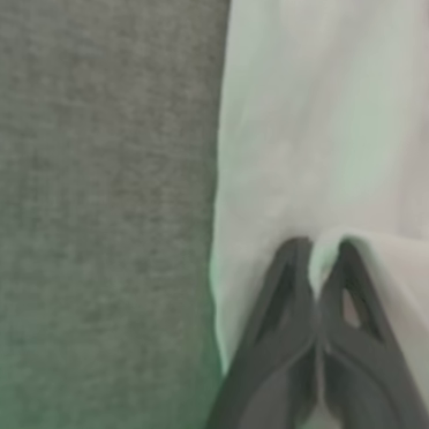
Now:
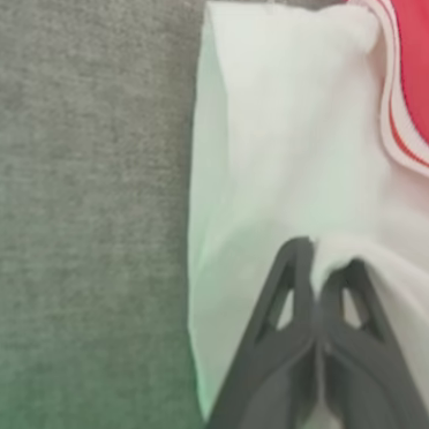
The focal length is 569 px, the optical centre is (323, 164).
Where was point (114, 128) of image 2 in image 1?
out of view
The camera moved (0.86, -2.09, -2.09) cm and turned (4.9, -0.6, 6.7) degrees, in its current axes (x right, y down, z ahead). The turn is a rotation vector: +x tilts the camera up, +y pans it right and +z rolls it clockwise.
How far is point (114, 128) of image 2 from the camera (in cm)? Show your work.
Match in image 1: out of view, so can't triangulate
Estimated depth: about 11.1 cm
